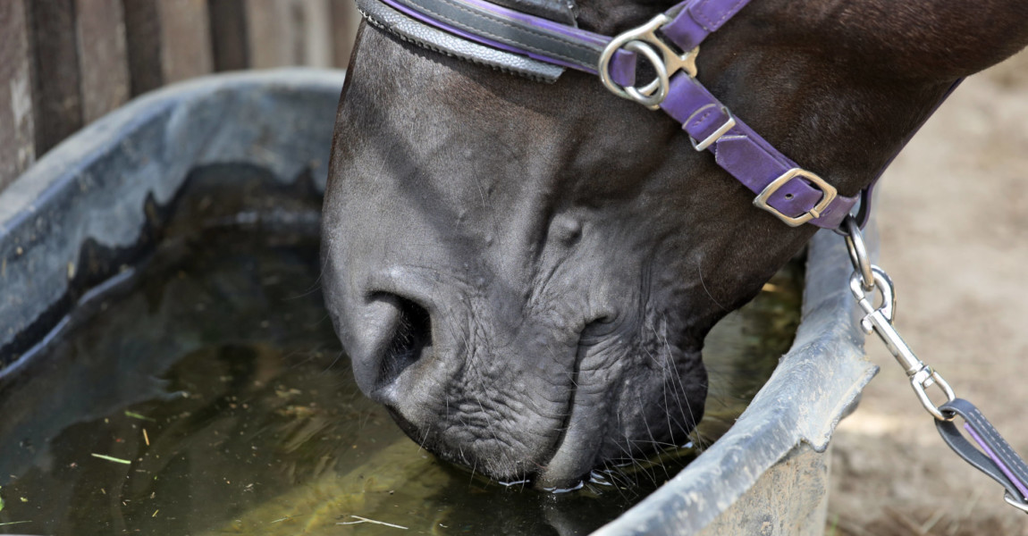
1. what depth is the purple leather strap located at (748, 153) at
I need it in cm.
approximately 89.2 cm
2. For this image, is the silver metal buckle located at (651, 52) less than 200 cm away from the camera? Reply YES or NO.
YES
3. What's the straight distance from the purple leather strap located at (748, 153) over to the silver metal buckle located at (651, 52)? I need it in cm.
approximately 9.2 cm
